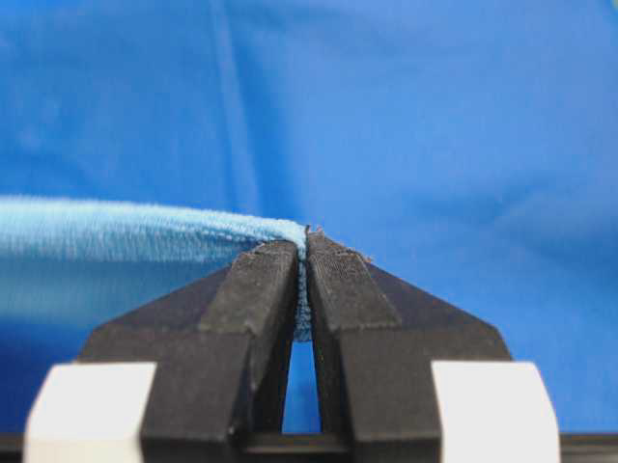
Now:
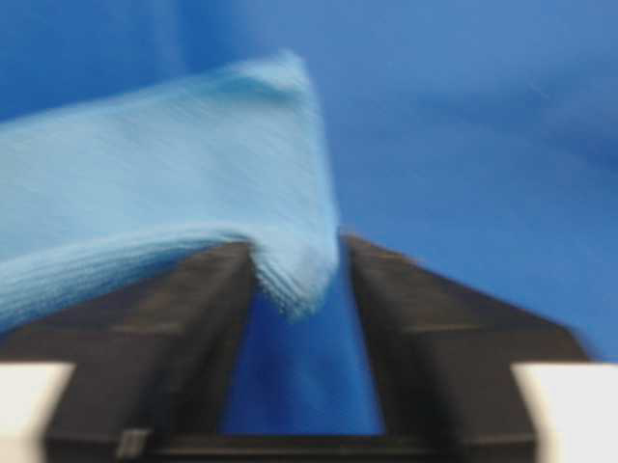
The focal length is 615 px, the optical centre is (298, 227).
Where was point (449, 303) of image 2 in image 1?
on the gripper
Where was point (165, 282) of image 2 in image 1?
on the gripper
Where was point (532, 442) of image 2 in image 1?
on the gripper
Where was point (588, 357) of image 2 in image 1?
on the gripper
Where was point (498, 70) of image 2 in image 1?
[441, 181]
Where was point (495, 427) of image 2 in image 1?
on the gripper
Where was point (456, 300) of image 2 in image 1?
on the gripper
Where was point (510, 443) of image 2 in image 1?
on the gripper
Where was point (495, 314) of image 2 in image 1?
on the gripper
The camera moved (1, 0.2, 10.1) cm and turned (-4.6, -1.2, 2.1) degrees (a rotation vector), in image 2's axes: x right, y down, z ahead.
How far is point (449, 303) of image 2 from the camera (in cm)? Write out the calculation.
Match in image 1: it moves with the camera, so can't triangulate
Depth by eye ≈ 10.9 cm
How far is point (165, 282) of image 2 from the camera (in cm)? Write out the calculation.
Match in image 1: it moves with the camera, so can't triangulate
Depth by eye ≈ 12.0 cm
